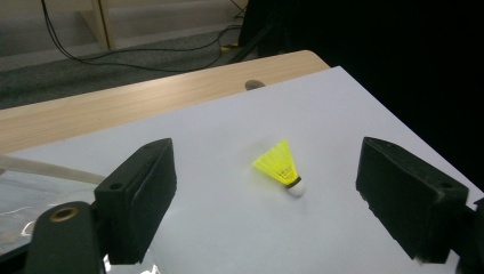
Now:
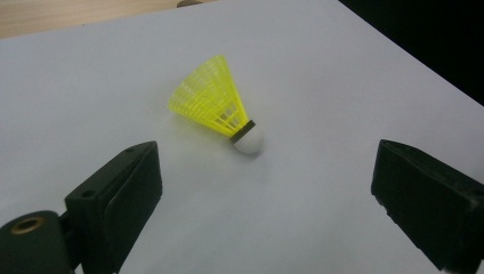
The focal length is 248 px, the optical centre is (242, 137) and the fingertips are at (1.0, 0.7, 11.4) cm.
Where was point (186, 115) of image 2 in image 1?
[263, 171]
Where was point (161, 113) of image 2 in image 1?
[244, 166]
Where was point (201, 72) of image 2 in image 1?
[275, 149]
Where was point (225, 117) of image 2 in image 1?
[284, 173]
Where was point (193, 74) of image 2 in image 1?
[271, 150]
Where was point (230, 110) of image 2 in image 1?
[288, 169]
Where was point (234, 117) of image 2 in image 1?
[290, 174]
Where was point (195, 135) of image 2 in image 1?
[264, 181]
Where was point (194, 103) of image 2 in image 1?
[269, 165]
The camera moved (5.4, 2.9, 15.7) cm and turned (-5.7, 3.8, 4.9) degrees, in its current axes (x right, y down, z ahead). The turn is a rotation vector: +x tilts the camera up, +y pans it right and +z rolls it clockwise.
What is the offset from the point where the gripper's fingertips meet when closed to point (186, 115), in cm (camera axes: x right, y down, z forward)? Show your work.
Match in image 1: (263, 171)
Lens distortion: small
Corrected for the turn = (263, 171) rotated by (5.7, -3.8, -4.9) degrees = (248, 145)
Disparity in x = 248 - 186 = 62 px
Pixels from centre = 248 - 242 = 6 px
Depth = (focal length * move right - pixels from centre * move ahead) / disparity = (248 * 5.4 - 6 * 15.7) / 62 = (1339.2 - 94.2) / 62 = 1245 / 62 = 20.1 cm
Right of the camera = (x - centre x) * depth / focal length = (186 - 242) * 20.1 / 248 = -4.5 cm
Down from the camera = (y - centre y) * depth / focal length = (115 - 137) * 20.1 / 248 = -1.8 cm
From the fingertips = (right, down, depth) - fingertips = (-4.5, -1.8, 20.1) - (1.0, 0.7, 11.4) = (-5.5, -2.5, 8.7) cm
Would the fingertips close on that exact spot? no
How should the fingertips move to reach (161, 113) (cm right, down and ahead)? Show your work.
Match in image 1: (244, 166)
Lens distortion: small
Corrected for the turn = (244, 166) rotated by (5.7, -3.8, -4.9) degrees = (229, 142)
Disparity in x = 229 - 161 = 68 px
Pixels from centre = 229 - 242 = -13 px
Depth = (focal length * move right - pixels from centre * move ahead) / disparity = (248 * 5.4 - (-13) * 15.7) / 68 = (1339.2 - (-204.1)) / 68 = 1543.3 / 68 = 22.7 cm
Right of the camera = (x - centre x) * depth / focal length = (161 - 242) * 22.7 / 248 = -7.4 cm
Down from the camera = (y - centre y) * depth / focal length = (113 - 137) * 22.7 / 248 = -2.2 cm
From the fingertips = (right, down, depth) - fingertips = (-7.4, -2.2, 22.7) - (1.0, 0.7, 11.4) = (-8.4, -2.9, 11.3) cm
Would the fingertips close on that exact spot? no
